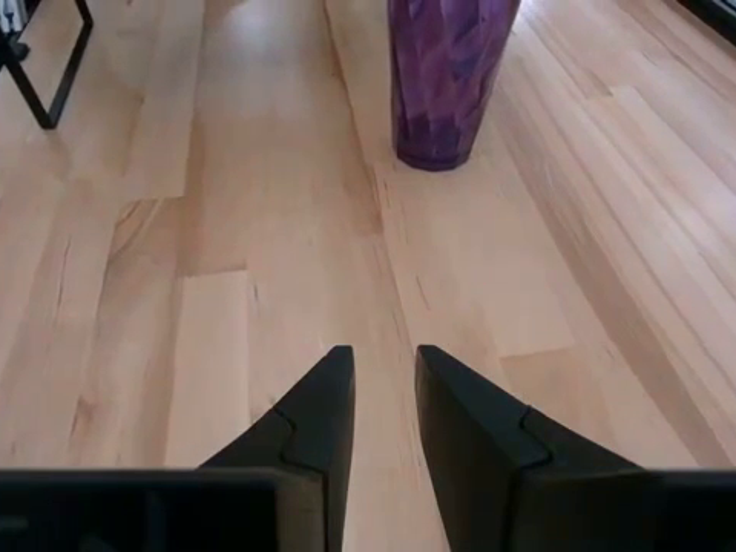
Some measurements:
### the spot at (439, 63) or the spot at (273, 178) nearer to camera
spot at (439, 63)

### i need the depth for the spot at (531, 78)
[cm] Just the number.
47.8

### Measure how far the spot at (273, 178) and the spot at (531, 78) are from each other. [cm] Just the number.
27.1

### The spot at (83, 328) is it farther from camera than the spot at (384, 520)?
yep

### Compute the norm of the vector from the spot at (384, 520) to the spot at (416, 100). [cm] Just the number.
26.5

